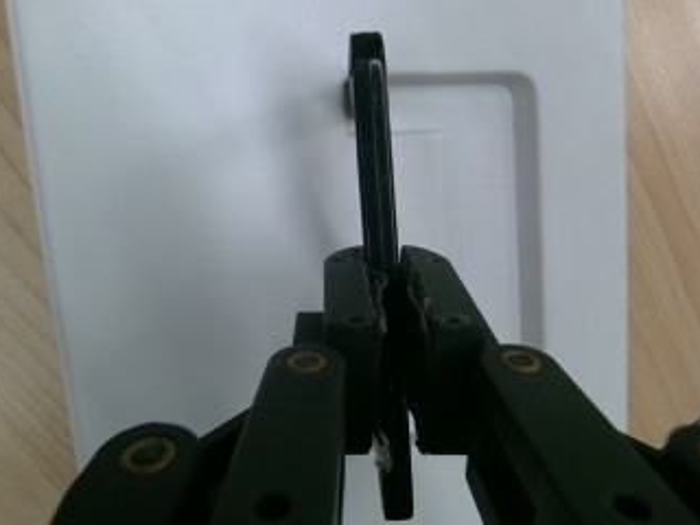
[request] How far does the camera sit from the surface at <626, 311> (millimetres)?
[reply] Approx. 190 mm.
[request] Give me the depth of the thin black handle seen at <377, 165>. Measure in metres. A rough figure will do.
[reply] Approx. 0.09 m.
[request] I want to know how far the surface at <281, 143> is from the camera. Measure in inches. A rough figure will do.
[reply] Approx. 6 in.
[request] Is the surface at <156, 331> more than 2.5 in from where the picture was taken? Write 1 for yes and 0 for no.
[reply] 1
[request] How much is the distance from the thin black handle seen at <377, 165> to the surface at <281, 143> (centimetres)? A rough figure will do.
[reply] Approx. 7 cm.
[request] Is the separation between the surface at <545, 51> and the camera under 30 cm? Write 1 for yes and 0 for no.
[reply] 1
